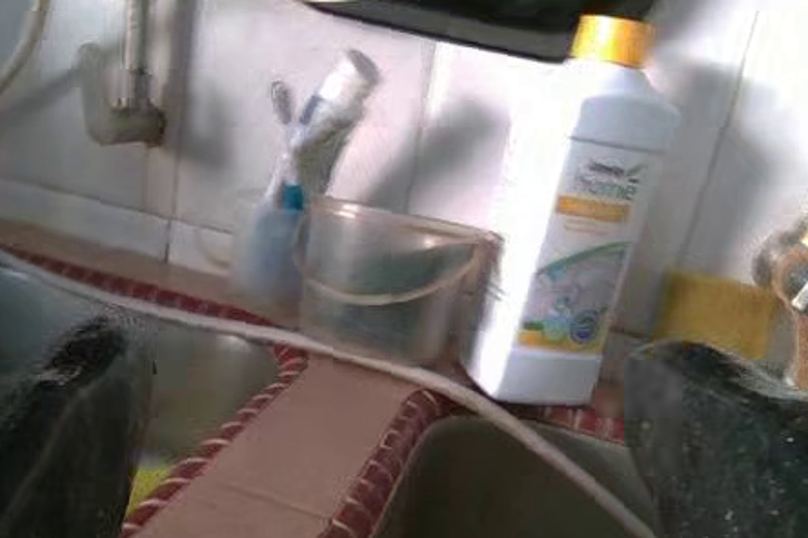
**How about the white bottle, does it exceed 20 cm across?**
nope

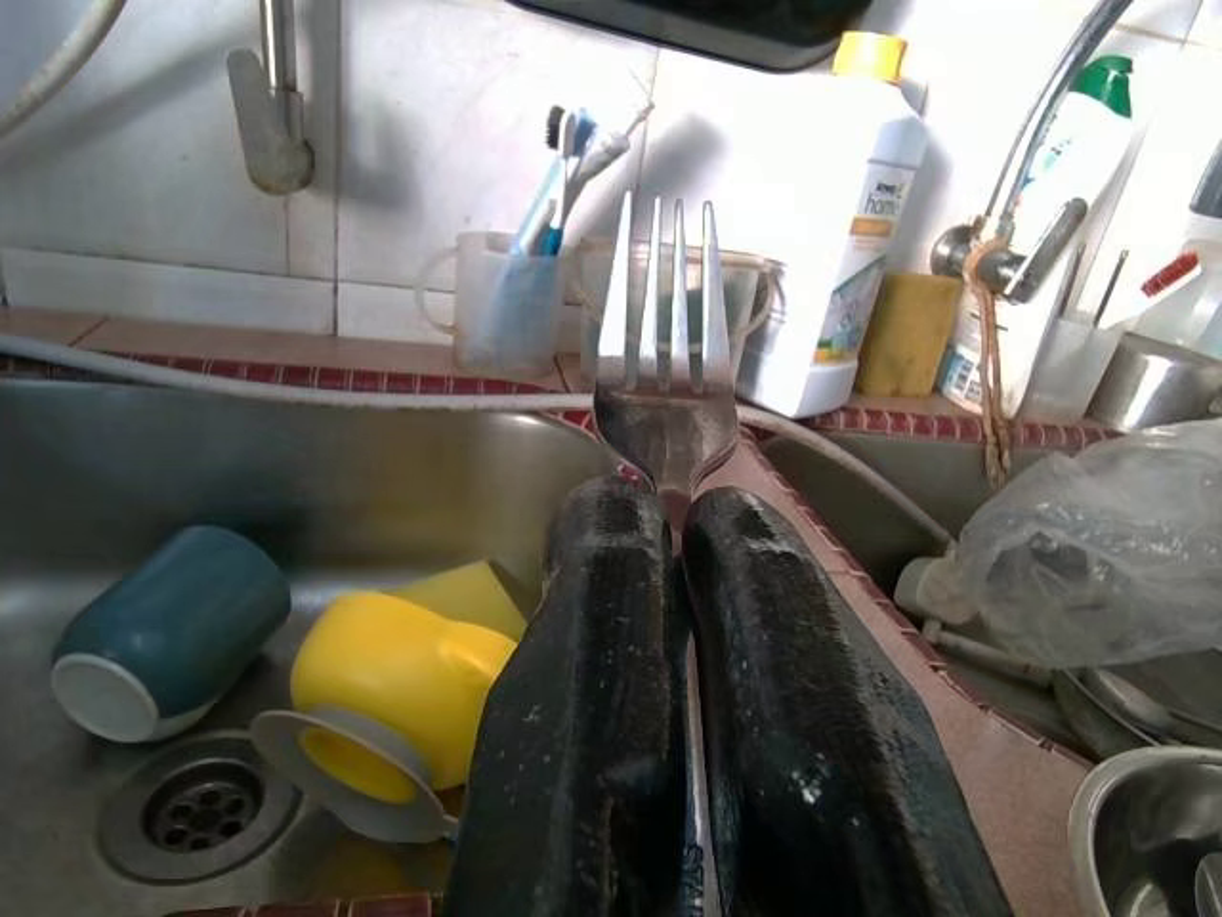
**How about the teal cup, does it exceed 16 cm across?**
nope

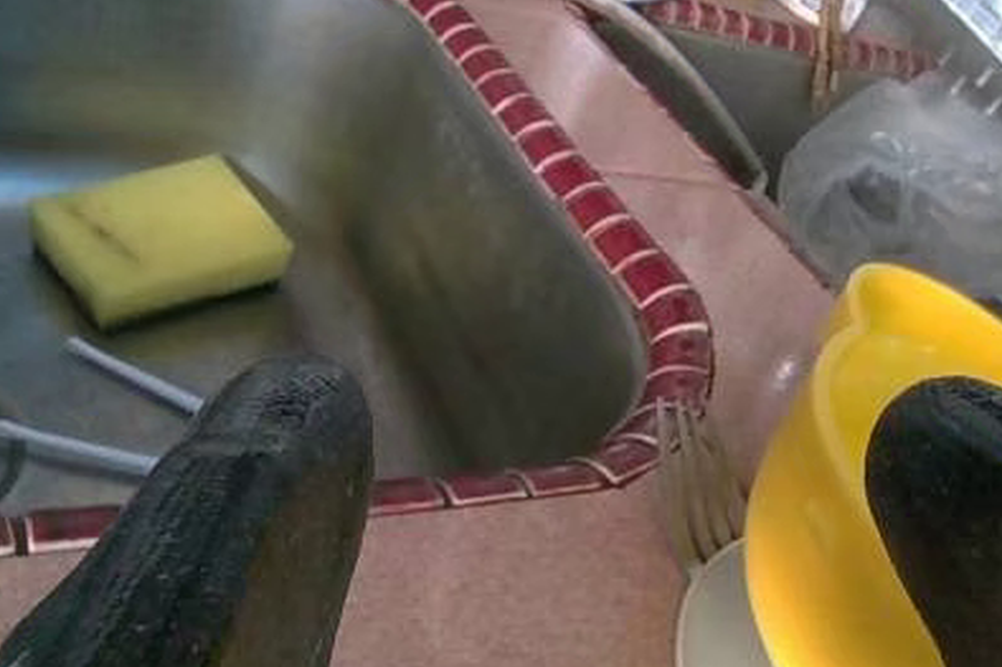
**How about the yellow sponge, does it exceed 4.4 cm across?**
yep

